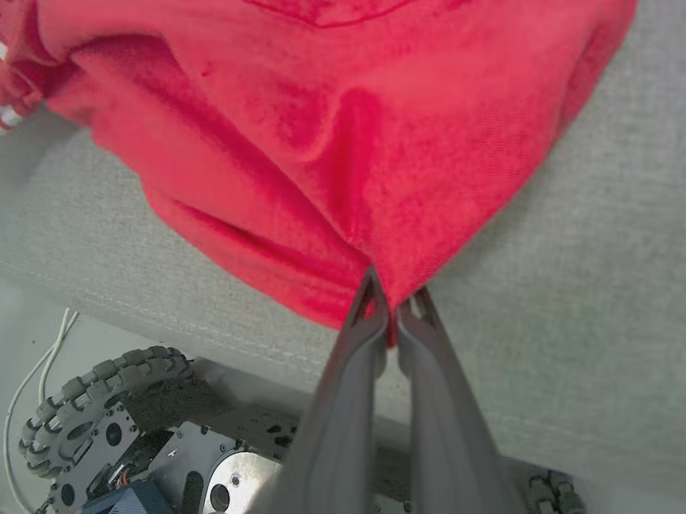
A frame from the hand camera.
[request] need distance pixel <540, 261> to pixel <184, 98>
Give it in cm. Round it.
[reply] 15
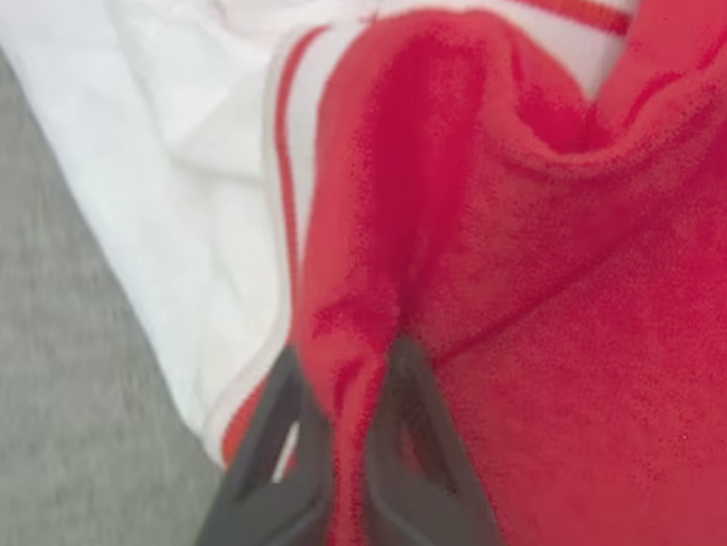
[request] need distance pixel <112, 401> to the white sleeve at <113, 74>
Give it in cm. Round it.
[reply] 5
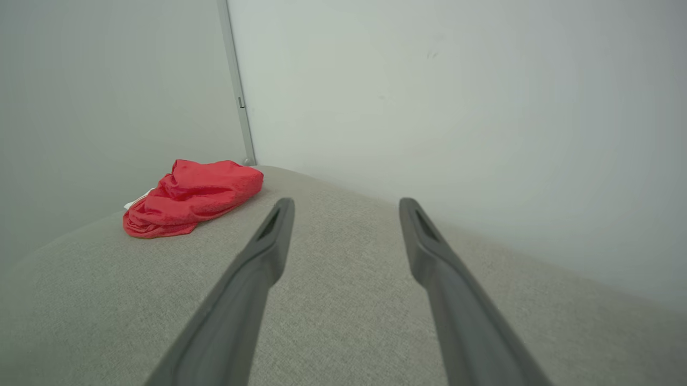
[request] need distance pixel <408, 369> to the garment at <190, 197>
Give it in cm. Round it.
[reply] 40
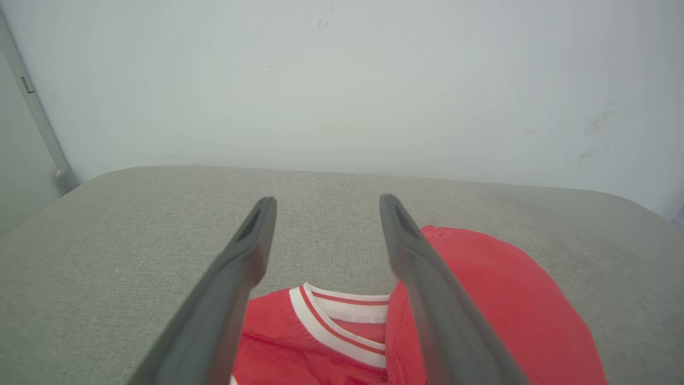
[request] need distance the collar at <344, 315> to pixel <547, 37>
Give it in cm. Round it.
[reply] 72
